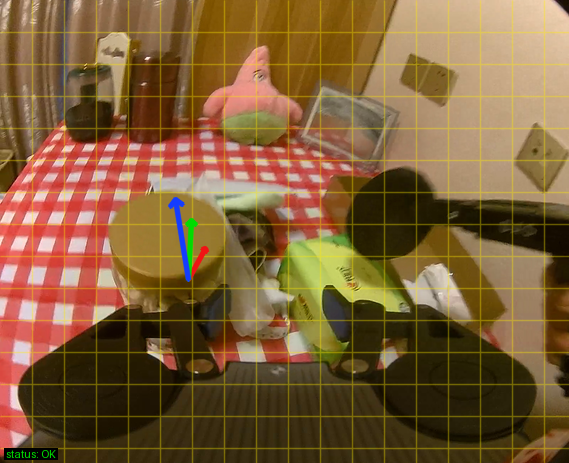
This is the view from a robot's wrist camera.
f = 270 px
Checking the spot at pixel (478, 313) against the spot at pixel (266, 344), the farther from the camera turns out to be the spot at pixel (478, 313).
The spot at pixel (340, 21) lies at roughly 53.6 centimetres from the camera.
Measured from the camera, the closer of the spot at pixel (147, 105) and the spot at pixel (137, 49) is the spot at pixel (147, 105).
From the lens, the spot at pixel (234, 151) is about 54.5 centimetres away.
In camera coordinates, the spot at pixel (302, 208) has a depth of 46.1 centimetres.
